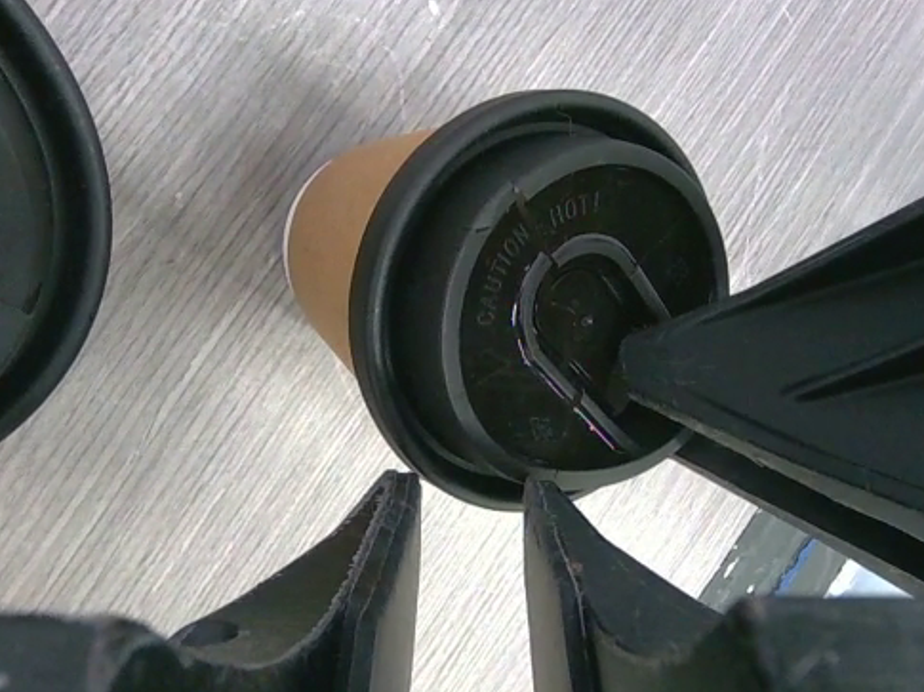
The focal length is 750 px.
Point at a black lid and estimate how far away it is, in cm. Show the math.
Pixel: (545, 231)
Endpoints: (477, 502), (591, 96)
Size in pixels = √((591 − 477)² + (502 − 96)²) = 422 px
True size ≈ 8.5 cm
Distance from the camera = focal length × true size ÷ size in pixels = 750 × 8.5 ÷ 422 = 15.1 cm
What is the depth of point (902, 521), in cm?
11.5
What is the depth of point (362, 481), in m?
0.258
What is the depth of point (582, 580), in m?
0.090
